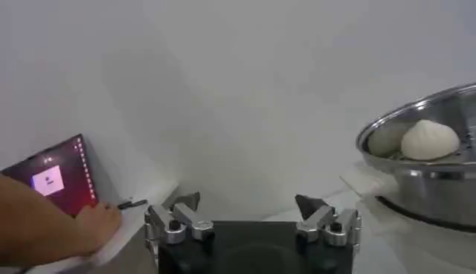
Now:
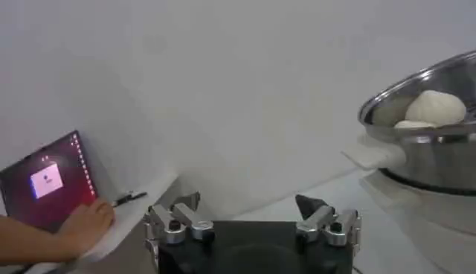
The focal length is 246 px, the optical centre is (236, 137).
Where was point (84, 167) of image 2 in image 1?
[86, 171]
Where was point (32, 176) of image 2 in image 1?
[34, 177]
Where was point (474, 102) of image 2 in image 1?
[466, 134]
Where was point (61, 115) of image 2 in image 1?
[66, 119]
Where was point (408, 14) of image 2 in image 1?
[408, 42]
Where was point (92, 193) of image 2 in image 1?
[92, 197]
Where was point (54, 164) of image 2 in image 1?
[56, 166]
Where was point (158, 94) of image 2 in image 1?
[164, 104]
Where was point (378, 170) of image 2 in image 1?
[373, 196]
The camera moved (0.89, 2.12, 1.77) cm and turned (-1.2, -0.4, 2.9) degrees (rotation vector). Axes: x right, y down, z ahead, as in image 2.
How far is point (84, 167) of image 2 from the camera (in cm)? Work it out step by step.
Same point in image 1: (86, 171)
Lens distortion: small
Corrected for the turn = (86, 171) rotated by (1.2, 0.4, -2.9) degrees = (91, 173)
Parallax in x = 91 - 84 = 7 px, too small to triangulate
Estimated depth: about 74.0 cm
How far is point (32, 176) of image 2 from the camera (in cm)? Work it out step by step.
Same point in image 1: (34, 177)
Lens distortion: small
Corrected for the turn = (34, 177) rotated by (1.2, 0.4, -2.9) degrees = (40, 182)
Parallax in x = 40 - 32 = 8 px, too small to triangulate
Estimated depth: about 79.0 cm
